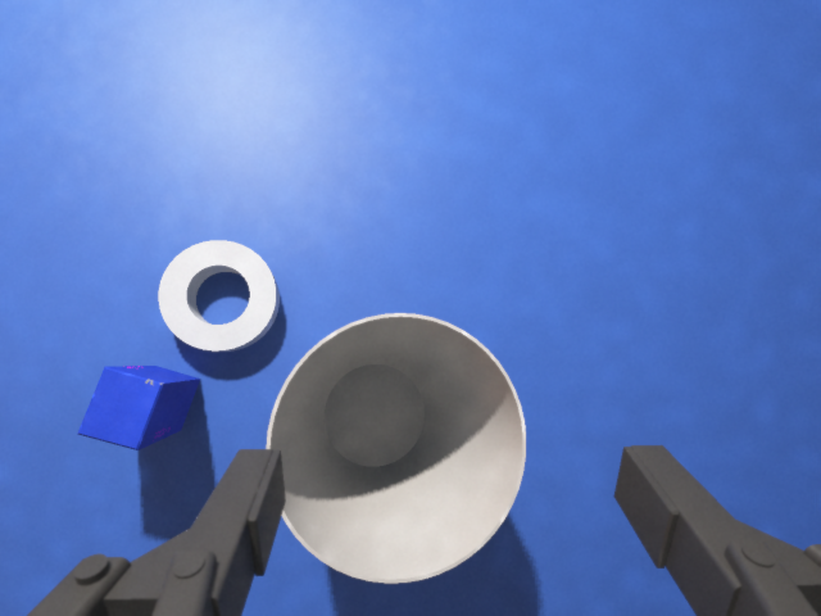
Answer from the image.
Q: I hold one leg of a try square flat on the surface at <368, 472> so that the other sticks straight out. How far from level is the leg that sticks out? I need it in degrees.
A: 20°
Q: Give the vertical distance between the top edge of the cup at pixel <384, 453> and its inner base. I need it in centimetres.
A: 10.1 centimetres
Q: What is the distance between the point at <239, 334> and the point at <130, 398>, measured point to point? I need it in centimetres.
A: 6.3 centimetres
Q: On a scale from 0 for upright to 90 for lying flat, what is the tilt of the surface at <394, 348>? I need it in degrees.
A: 14°
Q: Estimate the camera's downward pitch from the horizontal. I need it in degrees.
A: 78°
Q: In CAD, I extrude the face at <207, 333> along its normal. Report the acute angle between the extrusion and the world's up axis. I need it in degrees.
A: 0°
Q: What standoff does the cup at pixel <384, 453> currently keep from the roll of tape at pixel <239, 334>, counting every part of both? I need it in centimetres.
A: 4.1 centimetres
